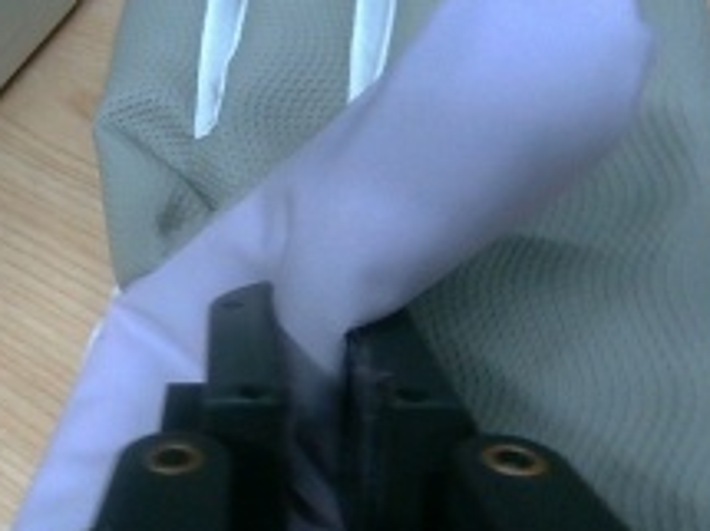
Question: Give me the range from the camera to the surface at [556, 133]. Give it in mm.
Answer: ~86mm

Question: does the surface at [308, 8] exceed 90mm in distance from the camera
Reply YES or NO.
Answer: YES

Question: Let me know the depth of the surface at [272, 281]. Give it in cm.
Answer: ~10.3cm

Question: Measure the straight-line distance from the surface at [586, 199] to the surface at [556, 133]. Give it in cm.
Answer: ~3.8cm

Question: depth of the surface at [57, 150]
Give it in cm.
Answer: ~15.7cm

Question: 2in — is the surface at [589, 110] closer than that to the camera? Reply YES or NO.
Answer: NO

